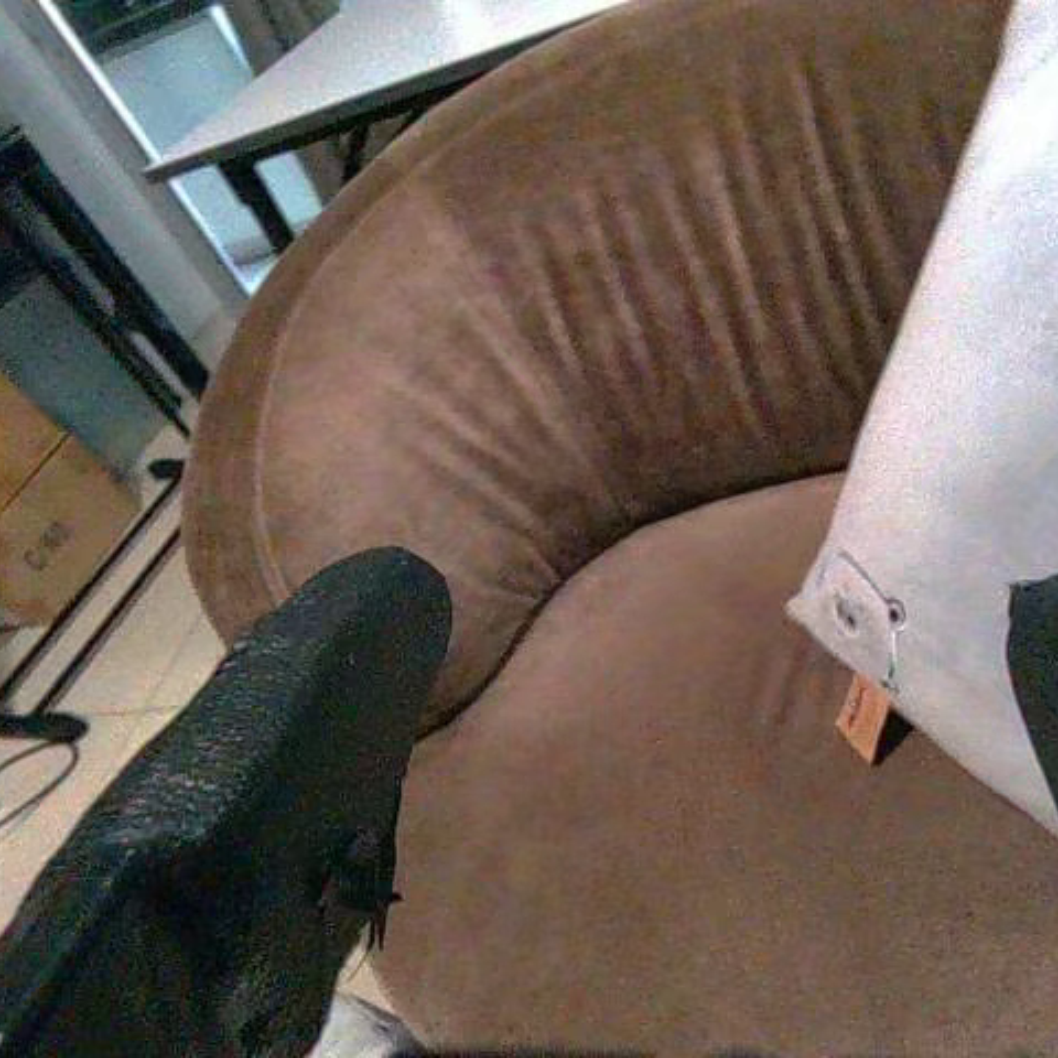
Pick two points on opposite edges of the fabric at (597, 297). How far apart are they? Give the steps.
Actual span ≈ 39.0 cm
Opposite edges: (465, 90), (724, 495)
Apparent span = √((724 - 465)² + (495 - 90)²) = 481 px
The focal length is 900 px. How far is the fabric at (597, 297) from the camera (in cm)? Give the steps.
Depth = focal length · actual span / apparent span = 900 · 39.0 / 481 = 73.0 cm
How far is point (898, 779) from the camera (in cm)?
52.6
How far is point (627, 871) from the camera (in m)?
0.539
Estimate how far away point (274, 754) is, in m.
0.064
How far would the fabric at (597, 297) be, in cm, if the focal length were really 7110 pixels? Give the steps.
Depth = focal length · actual span / apparent span = 7110 · 39.0 / 481 = 576.5 cm
